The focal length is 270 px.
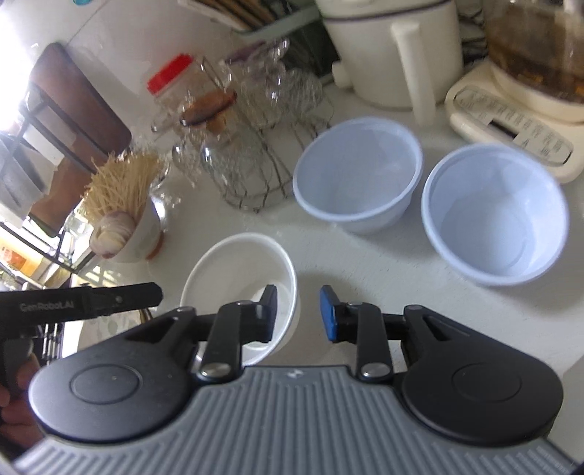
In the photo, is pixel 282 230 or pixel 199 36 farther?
pixel 199 36

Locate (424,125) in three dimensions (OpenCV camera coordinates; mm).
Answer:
(142, -118, 248)

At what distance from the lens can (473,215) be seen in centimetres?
20.1

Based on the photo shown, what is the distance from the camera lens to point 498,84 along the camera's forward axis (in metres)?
0.199

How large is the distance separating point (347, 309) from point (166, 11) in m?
0.524

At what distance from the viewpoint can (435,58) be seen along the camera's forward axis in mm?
214

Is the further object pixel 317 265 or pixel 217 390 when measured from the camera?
pixel 317 265

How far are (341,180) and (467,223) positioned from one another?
136 mm

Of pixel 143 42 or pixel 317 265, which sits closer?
pixel 317 265

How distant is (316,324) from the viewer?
224mm

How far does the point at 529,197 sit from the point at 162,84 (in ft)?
1.624

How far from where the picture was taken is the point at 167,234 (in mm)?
389

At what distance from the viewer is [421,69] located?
0.191 meters

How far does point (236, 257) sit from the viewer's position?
0.256 metres

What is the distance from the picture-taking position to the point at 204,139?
10.16 inches

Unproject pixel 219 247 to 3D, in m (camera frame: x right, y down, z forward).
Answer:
(-0.068, 0.010, 0.249)

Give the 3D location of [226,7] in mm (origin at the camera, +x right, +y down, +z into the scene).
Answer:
(-95, -322, 274)

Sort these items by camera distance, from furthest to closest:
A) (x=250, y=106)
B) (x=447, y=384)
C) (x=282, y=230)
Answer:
(x=282, y=230), (x=250, y=106), (x=447, y=384)

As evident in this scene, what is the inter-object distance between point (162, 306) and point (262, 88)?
0.954ft

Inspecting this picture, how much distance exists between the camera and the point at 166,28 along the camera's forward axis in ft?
1.104

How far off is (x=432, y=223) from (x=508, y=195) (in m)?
0.099

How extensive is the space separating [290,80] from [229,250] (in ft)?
0.633

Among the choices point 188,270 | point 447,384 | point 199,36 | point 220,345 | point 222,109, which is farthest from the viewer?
point 199,36
